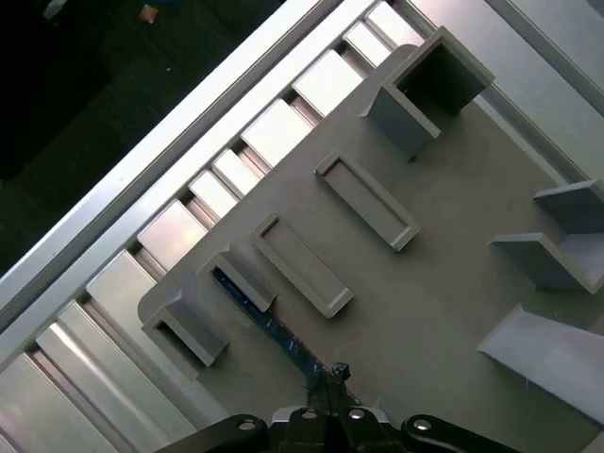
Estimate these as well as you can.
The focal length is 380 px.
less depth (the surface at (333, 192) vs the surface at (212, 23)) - The surface at (333, 192).
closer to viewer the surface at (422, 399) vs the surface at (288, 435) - The surface at (288, 435).
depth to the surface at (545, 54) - 20.3 cm.
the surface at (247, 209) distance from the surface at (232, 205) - 1.2 cm.
